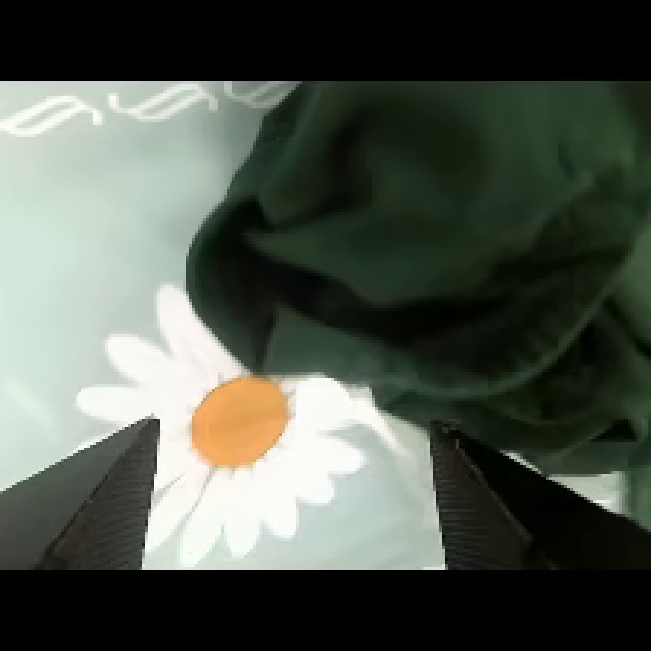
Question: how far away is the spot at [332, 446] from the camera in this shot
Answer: 28.1 cm.

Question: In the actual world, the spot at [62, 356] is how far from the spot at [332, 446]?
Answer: 11.4 cm.

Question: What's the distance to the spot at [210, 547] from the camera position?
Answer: 27.4 cm.

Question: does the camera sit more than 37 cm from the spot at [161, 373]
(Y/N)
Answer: N.

